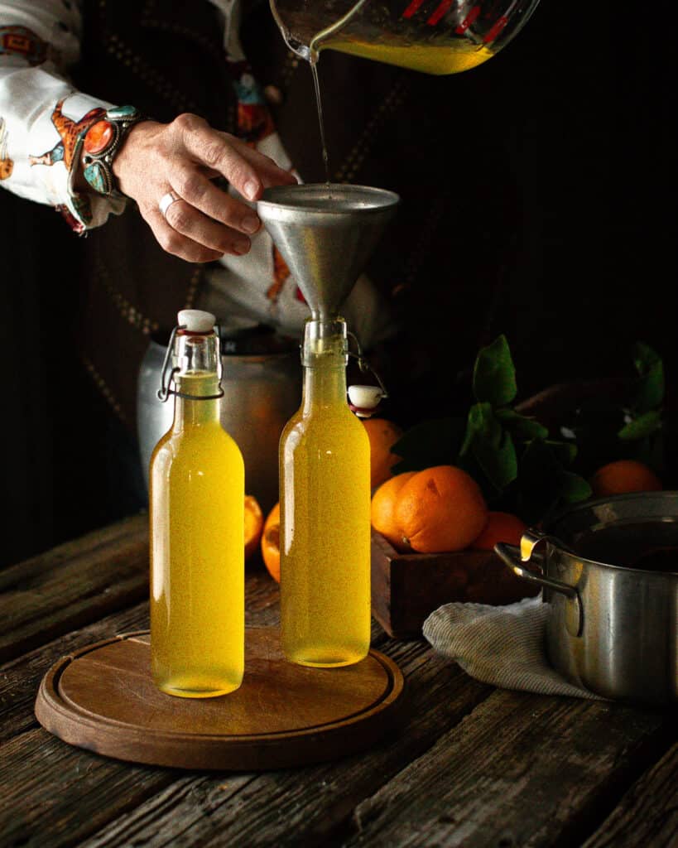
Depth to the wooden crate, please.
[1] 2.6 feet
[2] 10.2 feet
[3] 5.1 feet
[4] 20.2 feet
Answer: 3
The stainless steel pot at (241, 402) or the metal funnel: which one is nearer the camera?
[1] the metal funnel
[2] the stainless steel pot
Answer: 1
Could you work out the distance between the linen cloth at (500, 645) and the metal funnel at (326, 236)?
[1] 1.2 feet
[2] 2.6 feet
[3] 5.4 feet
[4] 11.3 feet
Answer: 1
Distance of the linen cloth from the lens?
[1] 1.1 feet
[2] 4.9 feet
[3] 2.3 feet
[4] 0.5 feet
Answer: 2
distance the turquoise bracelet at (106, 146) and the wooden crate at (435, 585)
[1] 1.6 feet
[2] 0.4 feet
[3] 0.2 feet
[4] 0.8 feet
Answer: 1
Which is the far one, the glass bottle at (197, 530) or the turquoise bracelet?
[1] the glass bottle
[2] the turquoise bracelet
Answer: 2
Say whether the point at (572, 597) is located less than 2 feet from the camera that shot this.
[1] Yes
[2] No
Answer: 2
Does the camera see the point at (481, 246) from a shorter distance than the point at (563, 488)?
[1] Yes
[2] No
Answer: 2
